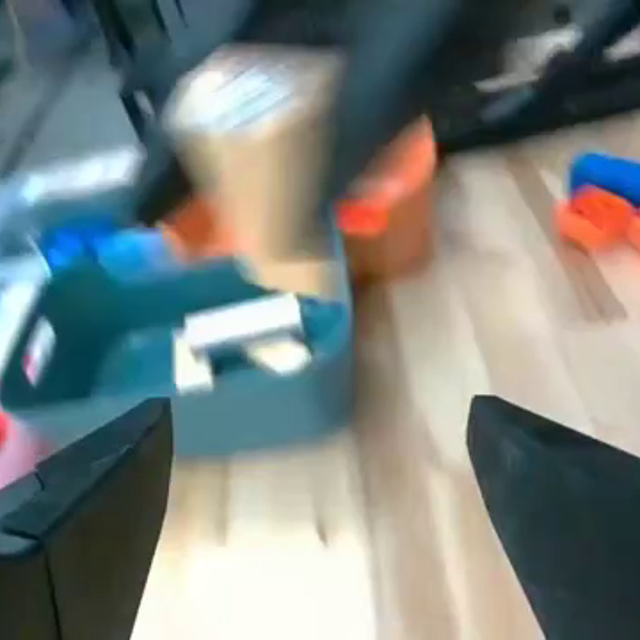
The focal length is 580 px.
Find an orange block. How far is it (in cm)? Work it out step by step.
Location: (594, 214)
Edges: (562, 203), (625, 235)
Size in the image = sqrt((625 - 562)**2 + (235 - 203)**2) = 71 px
Actual size ~ 4.5 cm
Depth = focal length * actual size / size in the image = 580 * 4.5 / 71 = 36.8 cm
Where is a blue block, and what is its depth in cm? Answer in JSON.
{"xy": [639, 180], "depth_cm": 37.9}
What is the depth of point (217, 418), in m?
0.30
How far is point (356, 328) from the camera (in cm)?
39.2
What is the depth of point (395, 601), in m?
0.26
